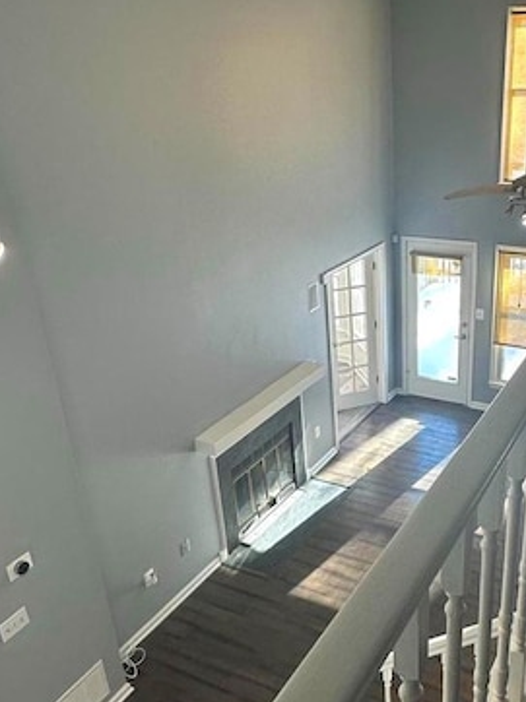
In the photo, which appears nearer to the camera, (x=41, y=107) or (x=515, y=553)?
(x=515, y=553)

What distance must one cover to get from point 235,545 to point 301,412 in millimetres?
1335

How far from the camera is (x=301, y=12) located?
5.74 metres

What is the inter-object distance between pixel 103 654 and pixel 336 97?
4.78 m

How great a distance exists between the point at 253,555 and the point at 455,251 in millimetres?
3749

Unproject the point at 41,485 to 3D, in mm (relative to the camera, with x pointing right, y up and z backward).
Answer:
(-1124, -721, -3955)

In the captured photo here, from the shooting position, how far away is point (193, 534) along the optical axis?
5.45 m

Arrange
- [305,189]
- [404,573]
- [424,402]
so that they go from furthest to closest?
[424,402] > [305,189] > [404,573]

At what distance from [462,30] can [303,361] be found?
3.44 meters

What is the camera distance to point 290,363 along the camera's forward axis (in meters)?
6.27

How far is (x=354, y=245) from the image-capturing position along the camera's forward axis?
6.99 m

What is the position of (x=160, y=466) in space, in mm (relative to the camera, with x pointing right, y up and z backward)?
(-667, -812, -5074)

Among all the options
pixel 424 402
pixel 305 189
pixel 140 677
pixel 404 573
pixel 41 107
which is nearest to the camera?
pixel 404 573

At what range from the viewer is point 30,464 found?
388cm

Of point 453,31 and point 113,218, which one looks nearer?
point 113,218

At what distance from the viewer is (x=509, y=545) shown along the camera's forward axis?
4.17 ft

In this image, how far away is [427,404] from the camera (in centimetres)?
800

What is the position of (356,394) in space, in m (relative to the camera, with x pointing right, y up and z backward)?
(1.10, -0.50, -7.90)

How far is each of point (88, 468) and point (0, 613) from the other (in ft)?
3.12

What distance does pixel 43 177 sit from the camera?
159 inches

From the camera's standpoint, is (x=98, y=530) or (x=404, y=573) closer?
(x=404, y=573)

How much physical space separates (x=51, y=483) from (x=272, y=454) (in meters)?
2.52

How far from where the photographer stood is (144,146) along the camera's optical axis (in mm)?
4572
